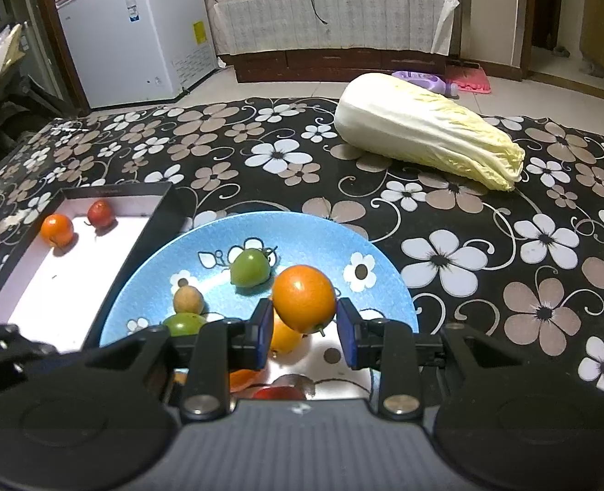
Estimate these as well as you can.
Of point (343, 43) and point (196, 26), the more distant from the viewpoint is point (196, 26).
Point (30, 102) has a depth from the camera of 3.2 feet.
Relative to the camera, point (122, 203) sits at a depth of 1.1 feet.
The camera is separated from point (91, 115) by 6.2 feet.
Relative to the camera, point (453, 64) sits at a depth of 5.3 feet.
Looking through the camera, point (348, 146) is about 1.3 feet away.
